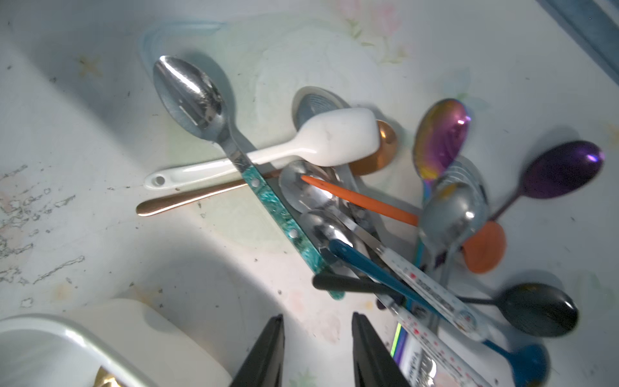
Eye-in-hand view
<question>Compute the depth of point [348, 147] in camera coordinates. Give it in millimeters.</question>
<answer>Roughly 167 millimeters</answer>
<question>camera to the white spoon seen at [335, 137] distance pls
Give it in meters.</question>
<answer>Roughly 0.165 meters</answer>
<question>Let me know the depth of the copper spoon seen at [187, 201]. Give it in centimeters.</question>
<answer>Roughly 18.0 centimeters</answer>
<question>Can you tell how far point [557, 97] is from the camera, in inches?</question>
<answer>Roughly 7.9 inches</answer>
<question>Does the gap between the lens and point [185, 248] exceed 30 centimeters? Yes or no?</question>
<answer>No</answer>
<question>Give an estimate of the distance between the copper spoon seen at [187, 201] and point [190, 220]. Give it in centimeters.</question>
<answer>Roughly 1.5 centimeters</answer>
